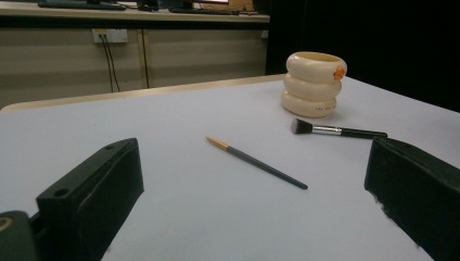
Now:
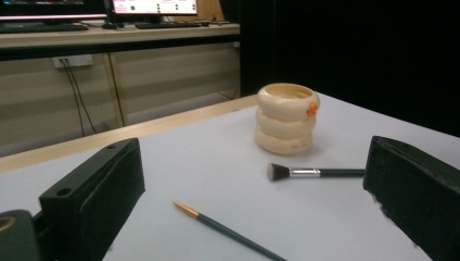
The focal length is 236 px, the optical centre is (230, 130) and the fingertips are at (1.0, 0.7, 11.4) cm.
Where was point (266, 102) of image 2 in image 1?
[295, 65]
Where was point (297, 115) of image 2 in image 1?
[324, 77]
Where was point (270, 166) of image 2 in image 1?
[295, 121]
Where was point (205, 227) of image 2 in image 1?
[233, 157]
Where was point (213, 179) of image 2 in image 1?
[240, 127]
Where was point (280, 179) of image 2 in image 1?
[303, 134]
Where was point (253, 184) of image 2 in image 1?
[277, 135]
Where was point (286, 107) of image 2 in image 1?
[315, 68]
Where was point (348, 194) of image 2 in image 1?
[366, 150]
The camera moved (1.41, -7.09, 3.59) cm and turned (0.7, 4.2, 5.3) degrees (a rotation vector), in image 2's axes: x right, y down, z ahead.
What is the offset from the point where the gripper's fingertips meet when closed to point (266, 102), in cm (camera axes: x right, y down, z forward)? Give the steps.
In image 1: (295, 65)
Lens distortion: small
Corrected for the turn = (295, 65) rotated by (-0.7, -4.2, -5.3) degrees = (271, 64)
Disparity in y = 64 - 102 = -38 px
Pixels from centre = 64 - 130 = -66 px
Depth = (focal length * move down - pixels from centre * move ahead) / disparity = (236 * (-7.09) - (-66) * 3.59) / (-38) = (-1673.24 - (-236.94)) / (-38) = -1436.3 / (-38) = 37.8 cm
Right of the camera = (x - centre x) * depth / focal length = (266 - 230) * 37.8 / 236 = 5.8 cm
Down from the camera = (y - centre y) * depth / focal length = (102 - 130) * 37.8 / 236 = -4.5 cm
Offset = (right, down, depth) - fingertips = (5.8, -4.5, 37.8) - (1.0, 0.7, 11.4) = (4.8, -5.2, 26.4) cm
If I closed now, would that point be between the fingertips? no
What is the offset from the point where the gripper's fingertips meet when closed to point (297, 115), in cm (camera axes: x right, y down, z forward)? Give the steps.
In image 1: (324, 77)
Lens distortion: small
Corrected for the turn = (324, 77) rotated by (-0.7, -4.2, -5.3) degrees = (299, 74)
Disparity in y = 74 - 115 = -41 px
Pixels from centre = 74 - 130 = -56 px
Depth = (focal length * move down - pixels from centre * move ahead) / disparity = (236 * (-7.09) - (-56) * 3.59) / (-41) = (-1673.24 - (-201.04)) / (-41) = -1472.2 / (-41) = 35.9 cm
Right of the camera = (x - centre x) * depth / focal length = (297 - 230) * 35.9 / 236 = 10.2 cm
Down from the camera = (y - centre y) * depth / focal length = (115 - 130) * 35.9 / 236 = -2.3 cm
Offset = (right, down, depth) - fingertips = (10.2, -2.3, 35.9) - (1.0, 0.7, 11.4) = (9.2, -3.0, 24.5) cm
If I closed now, would that point be between the fingertips? no
